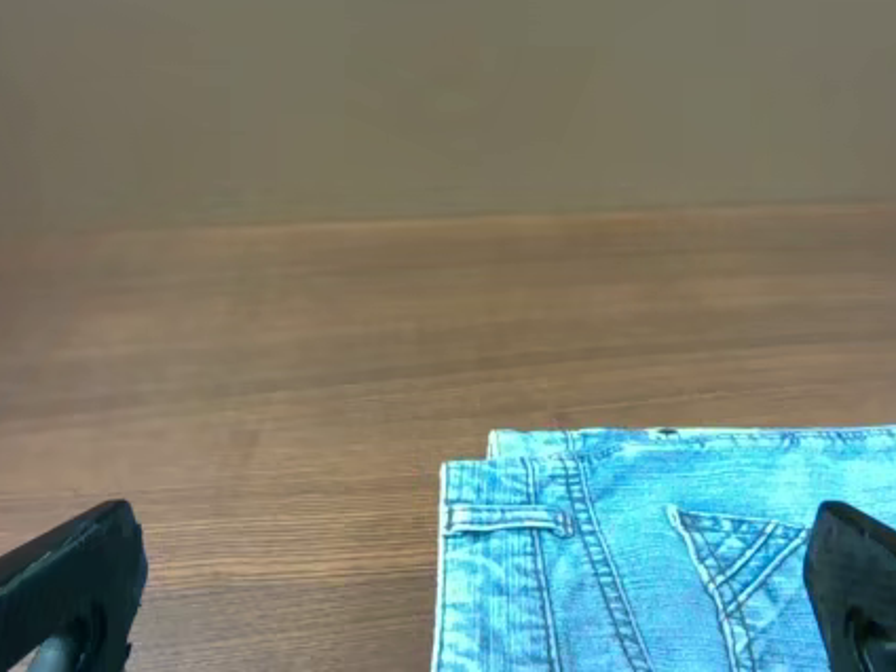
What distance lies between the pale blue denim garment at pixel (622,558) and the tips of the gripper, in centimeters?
18.8 cm

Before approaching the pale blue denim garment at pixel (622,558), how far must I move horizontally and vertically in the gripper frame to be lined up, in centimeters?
right: 5.5 cm, down: 13.5 cm

